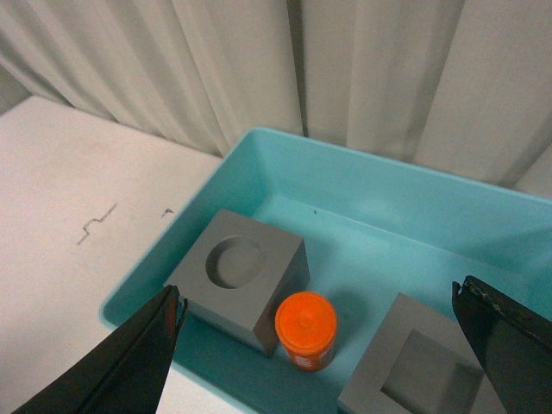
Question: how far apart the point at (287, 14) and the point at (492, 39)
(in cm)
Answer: Around 14.8 centimeters, point to point.

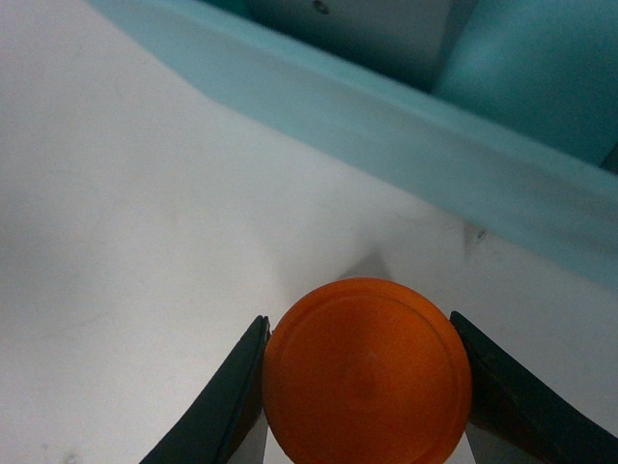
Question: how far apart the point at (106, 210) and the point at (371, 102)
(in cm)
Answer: Around 15.9 centimeters, point to point.

